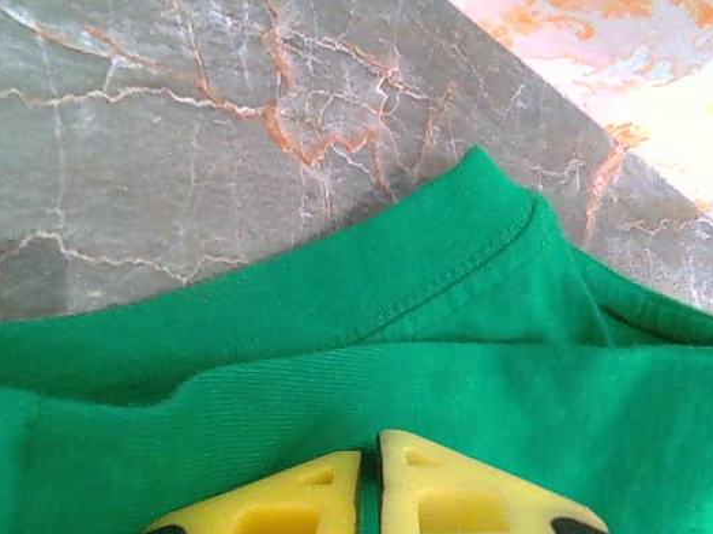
What's the distance to the point at <113, 409> from the camera position? Answer in a sentence.
In this image, the depth of the point at <113, 409> is roughly 0.067 meters.

Say the depth of the point at <465, 7>. Answer in a sentence.
The distance from the camera to the point at <465, 7> is 0.124 meters.

What is the true 3D distance from the point at <595, 447> to the point at <267, 416>? Answer in a sentence.
Measured point to point, the point at <595, 447> and the point at <267, 416> are 0.078 meters apart.

Figure out whether the point at <368, 474> or the point at <595, 447> is nearer the camera. Answer in a sentence.
Comparing the point at <595, 447> with the point at <368, 474>, the nearer to the camera is the point at <368, 474>.

